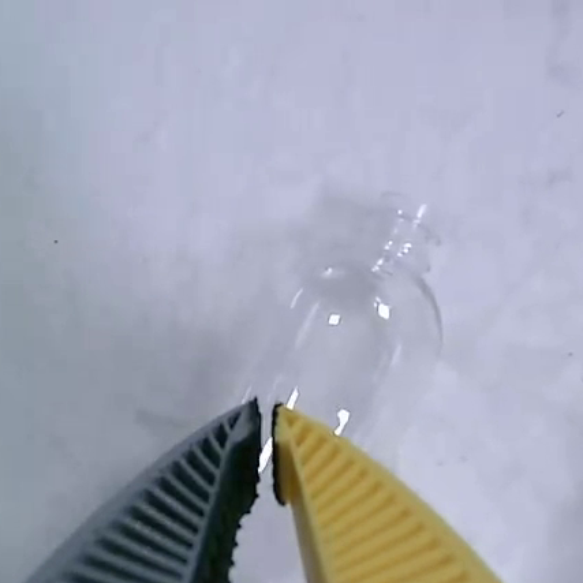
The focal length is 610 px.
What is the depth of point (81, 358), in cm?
17.7
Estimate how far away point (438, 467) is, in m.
0.16
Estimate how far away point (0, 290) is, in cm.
18.3
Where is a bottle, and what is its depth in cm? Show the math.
Position in the image: (351, 354)
Opposite edges: (297, 287), (438, 349)
Size in pixels = √((438 - 297)² + (349 - 287)²) = 154 px
True size ≈ 4.3 cm
Depth = focal length × true size / size in pixels = 610 × 4.3 / 154 = 17.0 cm
